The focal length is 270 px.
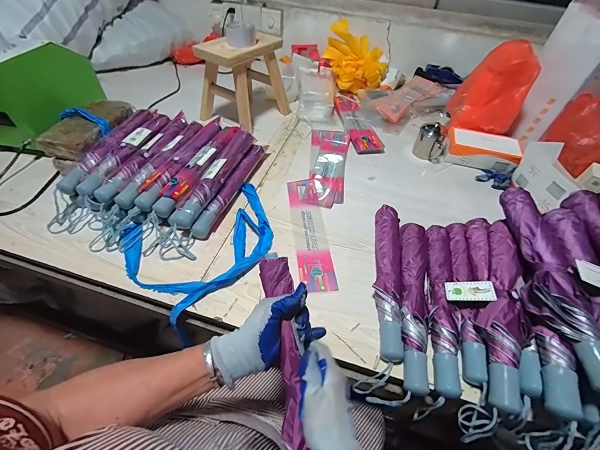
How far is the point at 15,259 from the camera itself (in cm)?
55.4

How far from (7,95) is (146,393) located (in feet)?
2.718

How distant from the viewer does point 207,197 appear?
24.41 inches

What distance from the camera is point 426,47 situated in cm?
105.5

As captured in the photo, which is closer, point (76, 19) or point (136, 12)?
point (76, 19)

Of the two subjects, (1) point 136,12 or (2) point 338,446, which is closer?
(2) point 338,446

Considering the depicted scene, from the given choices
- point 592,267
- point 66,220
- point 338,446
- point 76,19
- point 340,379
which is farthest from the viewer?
point 76,19

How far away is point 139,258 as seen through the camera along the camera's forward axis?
0.567m

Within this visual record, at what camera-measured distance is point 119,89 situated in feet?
3.670

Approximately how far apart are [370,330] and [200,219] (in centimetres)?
41.4

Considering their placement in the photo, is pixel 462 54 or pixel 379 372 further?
pixel 462 54

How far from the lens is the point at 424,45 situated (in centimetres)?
105.3

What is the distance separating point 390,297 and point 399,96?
2.672 ft

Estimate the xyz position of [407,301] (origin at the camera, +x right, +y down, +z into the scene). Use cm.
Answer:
(19.6, 13.9, 49.8)

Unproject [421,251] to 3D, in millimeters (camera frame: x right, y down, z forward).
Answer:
(248, 55, 561)

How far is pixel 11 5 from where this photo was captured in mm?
756

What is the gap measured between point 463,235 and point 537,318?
0.725 ft

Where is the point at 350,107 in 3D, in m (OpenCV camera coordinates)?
(0.175, -0.413, 0.963)

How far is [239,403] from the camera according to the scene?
1.577ft

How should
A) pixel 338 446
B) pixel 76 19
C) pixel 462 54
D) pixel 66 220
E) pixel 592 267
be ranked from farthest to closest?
1. pixel 462 54
2. pixel 76 19
3. pixel 66 220
4. pixel 592 267
5. pixel 338 446

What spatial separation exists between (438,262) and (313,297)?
0.856ft

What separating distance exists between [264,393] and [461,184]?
0.737 metres

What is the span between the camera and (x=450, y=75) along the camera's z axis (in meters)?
1.078
